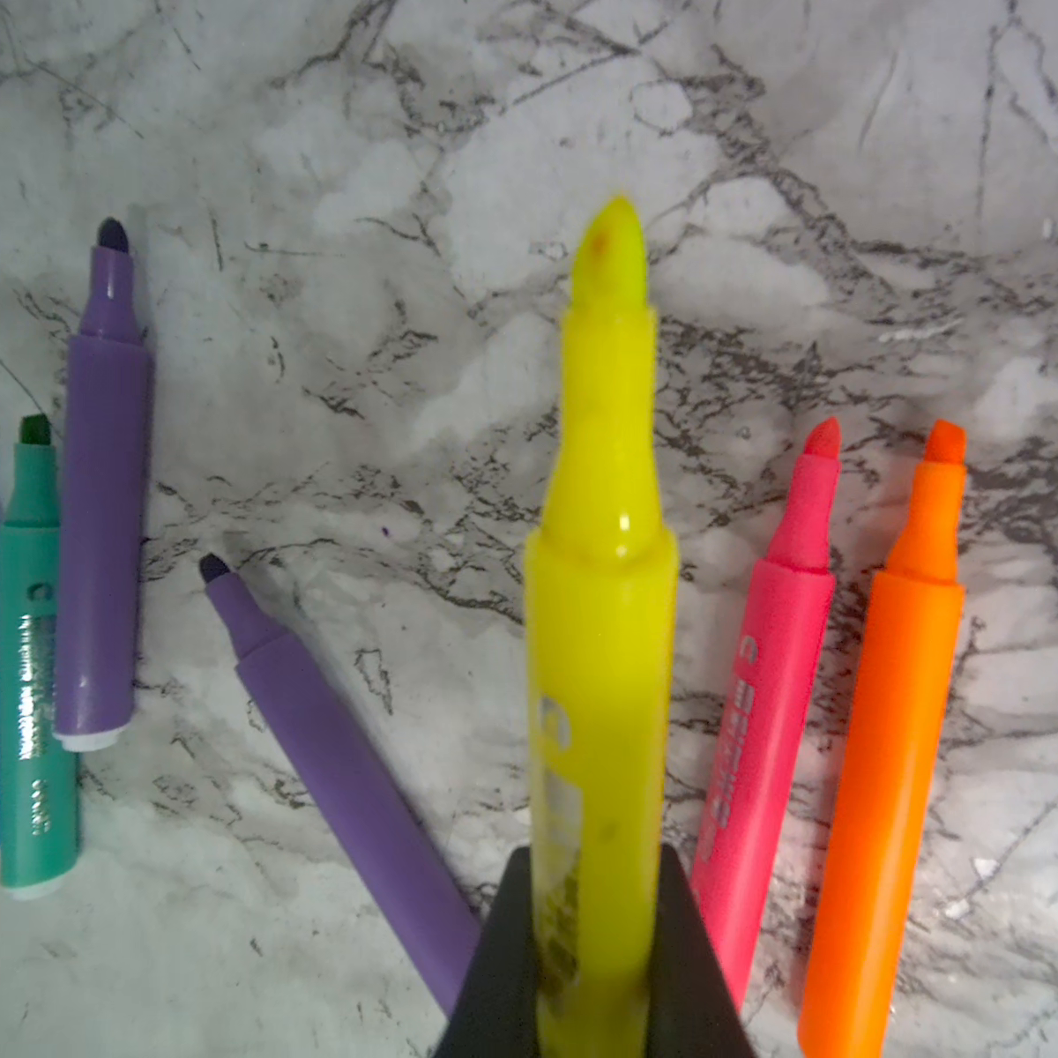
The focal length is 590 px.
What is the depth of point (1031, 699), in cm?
11.2
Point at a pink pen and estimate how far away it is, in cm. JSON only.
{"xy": [791, 589], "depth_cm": 10.8}
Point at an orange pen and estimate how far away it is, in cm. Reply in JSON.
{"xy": [914, 614], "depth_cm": 10.3}
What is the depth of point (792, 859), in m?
0.12
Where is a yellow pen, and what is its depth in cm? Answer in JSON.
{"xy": [592, 619], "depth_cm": 5.5}
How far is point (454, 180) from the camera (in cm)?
12.6
